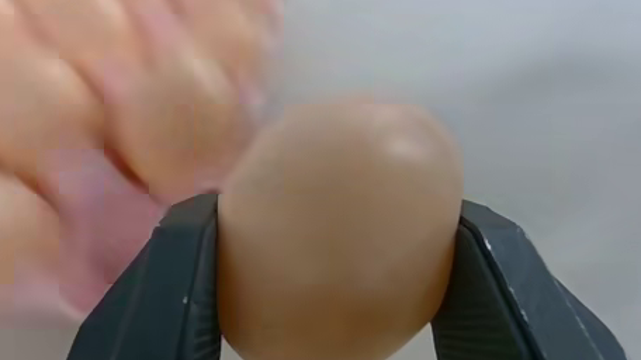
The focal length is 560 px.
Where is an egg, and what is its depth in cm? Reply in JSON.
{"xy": [342, 203], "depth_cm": 7.6}
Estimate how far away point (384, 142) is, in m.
0.078
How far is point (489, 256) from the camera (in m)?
0.073
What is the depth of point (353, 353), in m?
0.080
